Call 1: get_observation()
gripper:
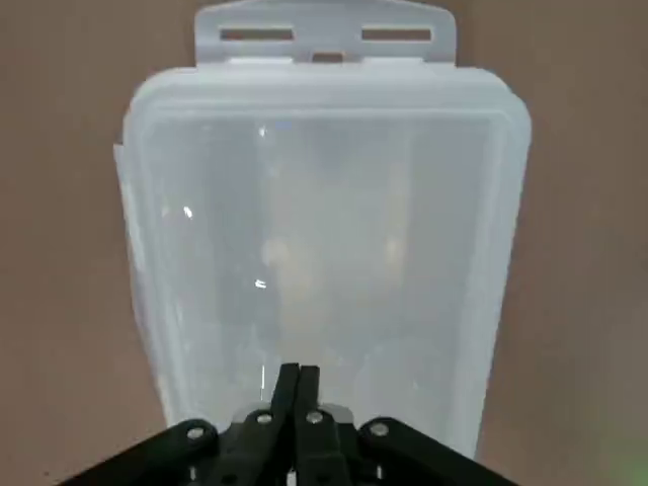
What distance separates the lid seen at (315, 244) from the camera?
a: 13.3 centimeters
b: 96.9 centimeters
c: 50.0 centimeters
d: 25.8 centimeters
d: 25.8 centimeters
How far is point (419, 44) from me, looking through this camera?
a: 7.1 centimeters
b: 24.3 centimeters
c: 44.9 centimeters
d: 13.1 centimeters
b: 24.3 centimeters
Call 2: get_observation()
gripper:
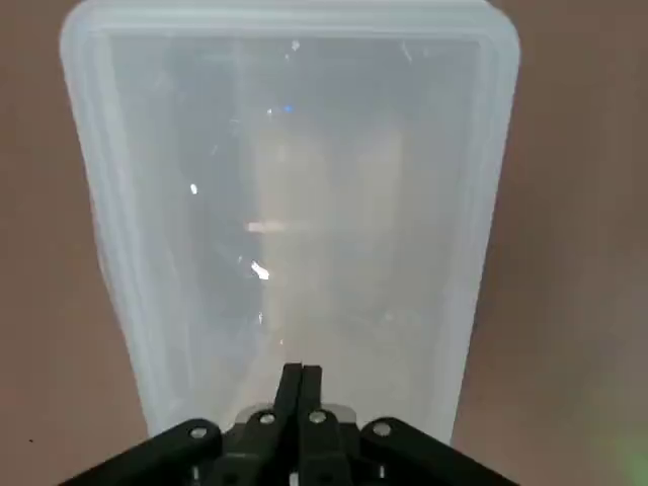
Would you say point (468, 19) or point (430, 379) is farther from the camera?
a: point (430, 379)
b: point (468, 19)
a: point (430, 379)
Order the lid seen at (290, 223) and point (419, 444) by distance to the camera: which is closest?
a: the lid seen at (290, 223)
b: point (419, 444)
b: point (419, 444)
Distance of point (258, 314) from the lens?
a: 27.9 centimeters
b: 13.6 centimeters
a: 27.9 centimeters
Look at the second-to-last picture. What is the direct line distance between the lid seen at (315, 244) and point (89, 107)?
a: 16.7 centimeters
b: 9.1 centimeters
a: 16.7 centimeters
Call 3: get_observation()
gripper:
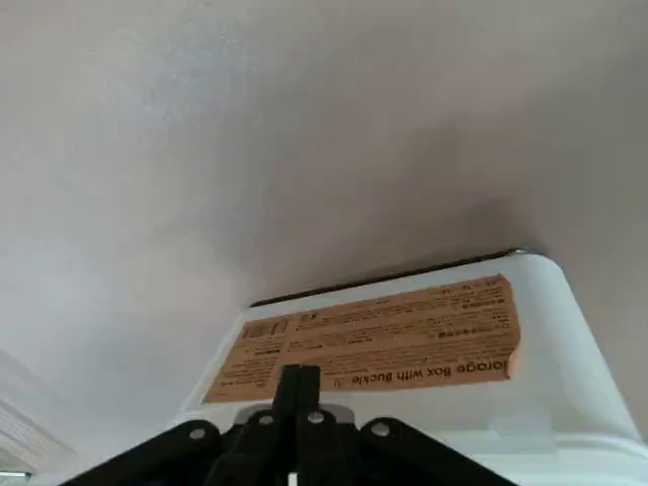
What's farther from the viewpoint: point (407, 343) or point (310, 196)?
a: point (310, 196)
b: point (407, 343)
a: point (310, 196)
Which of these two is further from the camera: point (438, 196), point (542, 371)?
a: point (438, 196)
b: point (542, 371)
a: point (438, 196)
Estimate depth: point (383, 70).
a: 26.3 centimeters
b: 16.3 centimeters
b: 16.3 centimeters
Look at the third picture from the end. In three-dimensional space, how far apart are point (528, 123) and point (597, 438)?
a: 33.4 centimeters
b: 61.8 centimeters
a: 33.4 centimeters
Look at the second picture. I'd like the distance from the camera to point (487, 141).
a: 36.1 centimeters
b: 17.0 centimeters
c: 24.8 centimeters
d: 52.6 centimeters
c: 24.8 centimeters
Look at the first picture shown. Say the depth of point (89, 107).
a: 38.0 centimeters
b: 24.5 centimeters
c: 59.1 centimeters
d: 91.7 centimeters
b: 24.5 centimeters
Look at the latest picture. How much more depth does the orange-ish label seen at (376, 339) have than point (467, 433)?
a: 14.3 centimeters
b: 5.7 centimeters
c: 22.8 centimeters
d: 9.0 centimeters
b: 5.7 centimeters
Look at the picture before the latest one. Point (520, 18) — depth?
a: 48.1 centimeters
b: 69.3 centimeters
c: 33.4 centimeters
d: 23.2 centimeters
d: 23.2 centimeters
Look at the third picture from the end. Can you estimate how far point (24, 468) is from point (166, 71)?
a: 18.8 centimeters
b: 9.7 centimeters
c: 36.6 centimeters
c: 36.6 centimeters
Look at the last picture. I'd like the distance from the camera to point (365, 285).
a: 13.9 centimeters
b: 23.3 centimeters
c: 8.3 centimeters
b: 23.3 centimeters
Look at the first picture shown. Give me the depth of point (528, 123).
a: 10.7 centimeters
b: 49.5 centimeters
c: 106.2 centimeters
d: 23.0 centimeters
d: 23.0 centimeters
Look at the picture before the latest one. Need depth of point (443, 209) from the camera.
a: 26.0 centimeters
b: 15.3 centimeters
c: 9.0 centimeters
a: 26.0 centimeters
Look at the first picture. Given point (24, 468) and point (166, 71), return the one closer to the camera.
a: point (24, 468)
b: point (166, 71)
b: point (166, 71)
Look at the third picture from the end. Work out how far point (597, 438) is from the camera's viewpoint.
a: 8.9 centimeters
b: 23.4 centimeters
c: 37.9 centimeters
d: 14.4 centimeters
c: 37.9 centimeters
